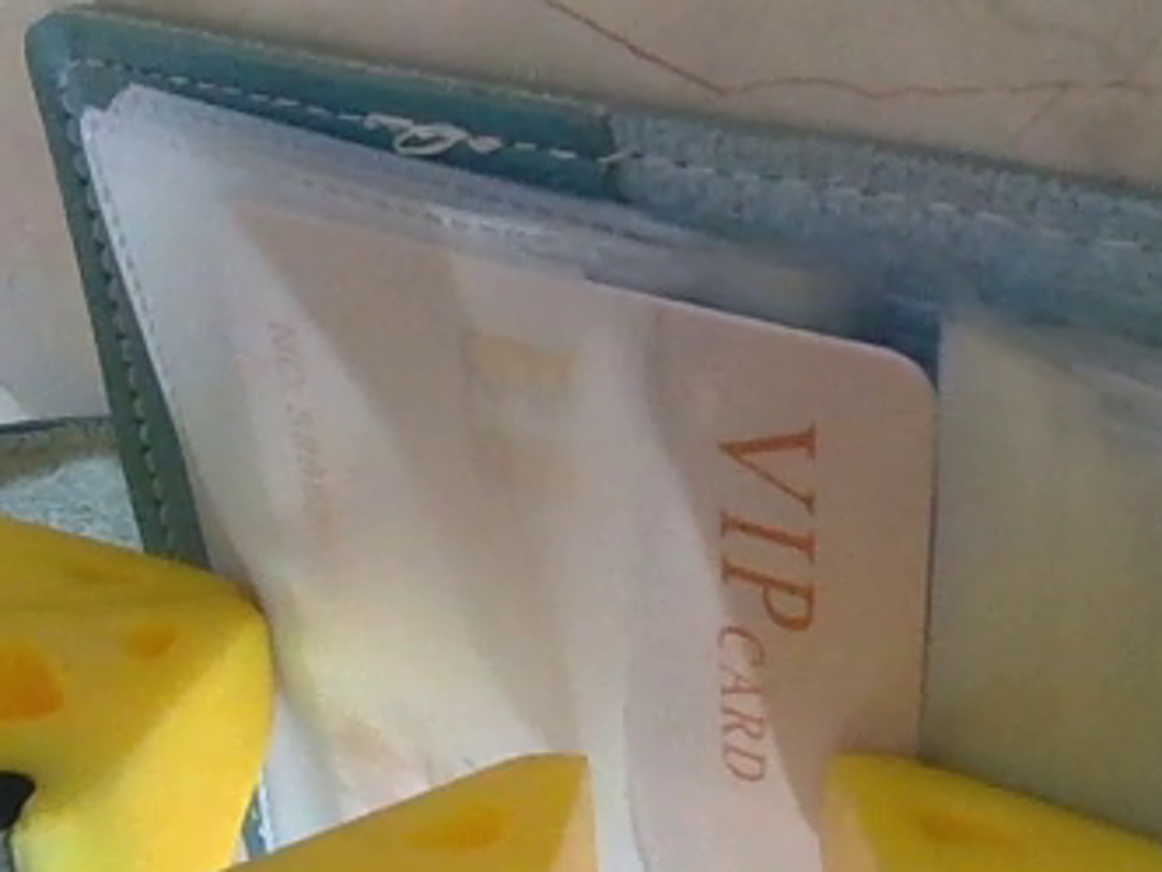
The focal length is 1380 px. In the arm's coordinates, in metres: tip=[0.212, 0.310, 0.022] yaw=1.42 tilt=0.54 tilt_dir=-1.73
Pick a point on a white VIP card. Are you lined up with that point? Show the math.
White VIP card: at (572, 513)
Spot straight below the gripper: (741, 786)
Gap right in the picture ≈ -0.013 m
Gap up in the picture ≈ 0.018 m
Picture right, in the arm's axes = (cos(yaw), sin(yaw)) = (cos(1.42), sin(1.42)) = (0.150, 0.989)
Picture up, in the arm's axes = (-sin(yaw), cos(yaw)) = (-0.989, 0.150)
Move = gap right × picture right + gap up × picture up = -0.013 × (0.150, 0.989) + 0.018 × (-0.989, 0.150) = (-0.020, -0.010) m
New position = tip + move = (0.212, 0.310) + (-0.020, -0.010) = (0.192, 0.300) m
Length of the move = √((-0.020)² + (-0.010)²) = 0.022 m
Lined up (within 0.02 m)? 0.022 ≥ 0.02, so no
